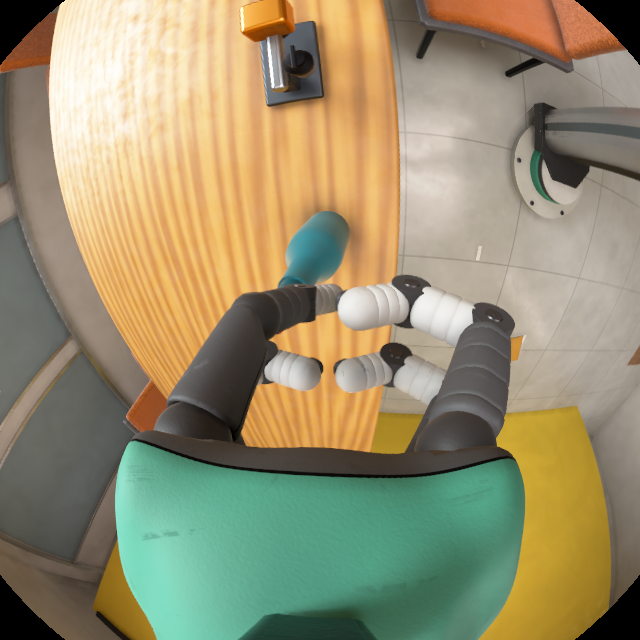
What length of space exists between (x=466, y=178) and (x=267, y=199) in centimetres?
97.9

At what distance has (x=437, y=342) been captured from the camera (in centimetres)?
142.8

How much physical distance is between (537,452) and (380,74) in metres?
2.603

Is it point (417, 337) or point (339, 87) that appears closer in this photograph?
point (339, 87)

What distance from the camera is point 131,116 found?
0.283 m

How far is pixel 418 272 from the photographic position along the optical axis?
3.897ft

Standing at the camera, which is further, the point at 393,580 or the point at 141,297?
the point at 141,297

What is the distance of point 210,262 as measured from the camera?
481 mm

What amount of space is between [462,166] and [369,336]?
0.937 meters

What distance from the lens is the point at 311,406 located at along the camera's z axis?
73.2 cm

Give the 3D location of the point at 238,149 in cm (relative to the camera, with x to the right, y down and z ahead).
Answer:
(-13.6, -28.5, 32.9)

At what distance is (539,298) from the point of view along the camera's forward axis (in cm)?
106.4

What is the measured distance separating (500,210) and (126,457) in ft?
4.428

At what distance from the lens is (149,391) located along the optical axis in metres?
1.223

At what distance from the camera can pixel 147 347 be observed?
0.768 m

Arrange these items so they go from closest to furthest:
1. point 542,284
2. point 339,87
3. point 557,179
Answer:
point 339,87 → point 557,179 → point 542,284

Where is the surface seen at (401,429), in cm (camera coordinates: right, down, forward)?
(67.7, 90.9, 183.4)

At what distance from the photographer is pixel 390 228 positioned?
1.212 ft

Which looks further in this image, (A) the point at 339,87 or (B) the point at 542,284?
(B) the point at 542,284

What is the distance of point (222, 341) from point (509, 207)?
1340mm

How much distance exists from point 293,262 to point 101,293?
2.843 ft

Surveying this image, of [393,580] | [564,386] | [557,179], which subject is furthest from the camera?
[564,386]

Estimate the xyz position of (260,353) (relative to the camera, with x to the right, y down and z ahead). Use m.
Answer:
(-0.017, 0.010, 0.068)
